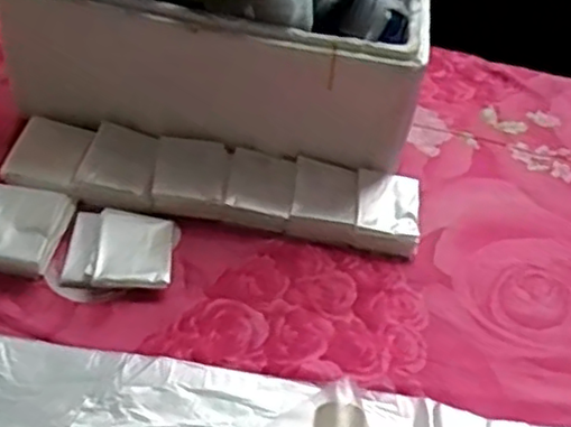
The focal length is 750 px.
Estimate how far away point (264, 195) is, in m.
0.73
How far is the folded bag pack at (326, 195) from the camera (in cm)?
76.1
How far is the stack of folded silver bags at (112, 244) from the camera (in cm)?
69.1
